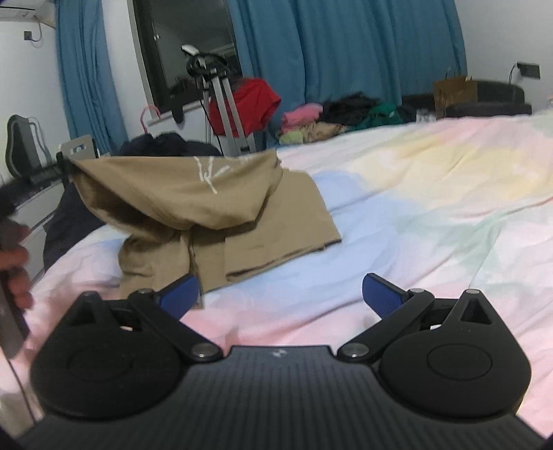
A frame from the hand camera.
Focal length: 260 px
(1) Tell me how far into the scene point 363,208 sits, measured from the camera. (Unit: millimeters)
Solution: 346 mm.
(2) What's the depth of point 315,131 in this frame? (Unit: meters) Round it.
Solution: 1.24 m.
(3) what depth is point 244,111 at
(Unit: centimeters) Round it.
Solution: 123 cm.
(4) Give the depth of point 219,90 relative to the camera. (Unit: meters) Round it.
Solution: 1.03 m.
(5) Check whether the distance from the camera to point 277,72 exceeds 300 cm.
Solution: No.
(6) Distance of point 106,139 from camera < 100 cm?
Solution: No.
